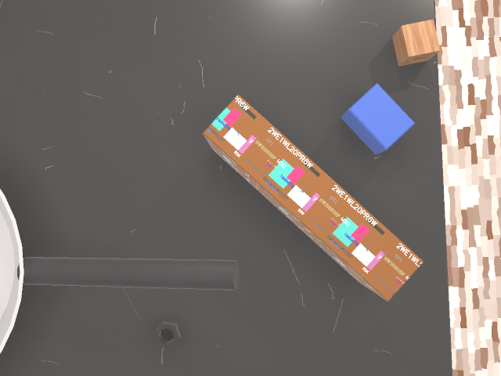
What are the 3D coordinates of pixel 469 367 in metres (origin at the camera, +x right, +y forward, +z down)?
(0.572, 1.259, 0.470)

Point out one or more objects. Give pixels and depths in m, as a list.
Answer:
- block [416, 42]: 0.400 m

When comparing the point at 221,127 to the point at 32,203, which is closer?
the point at 221,127

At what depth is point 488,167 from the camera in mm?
1282

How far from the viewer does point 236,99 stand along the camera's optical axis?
1.083 ft

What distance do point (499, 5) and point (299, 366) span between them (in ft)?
4.15

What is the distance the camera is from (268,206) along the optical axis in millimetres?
421

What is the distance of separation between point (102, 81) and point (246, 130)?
169 millimetres

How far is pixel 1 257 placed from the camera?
0.41 metres

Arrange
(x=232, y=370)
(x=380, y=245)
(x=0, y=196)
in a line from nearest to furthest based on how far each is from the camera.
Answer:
(x=380, y=245)
(x=0, y=196)
(x=232, y=370)

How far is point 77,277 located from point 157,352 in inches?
4.04

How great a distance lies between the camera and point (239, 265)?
418 millimetres

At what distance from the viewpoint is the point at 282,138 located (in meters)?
0.33

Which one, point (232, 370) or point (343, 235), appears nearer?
point (343, 235)

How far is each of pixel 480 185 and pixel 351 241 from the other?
1.10 metres

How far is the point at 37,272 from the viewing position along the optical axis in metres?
0.37

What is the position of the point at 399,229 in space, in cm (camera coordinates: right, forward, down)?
(13.0, 42.0, 3.7)

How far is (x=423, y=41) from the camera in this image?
400mm
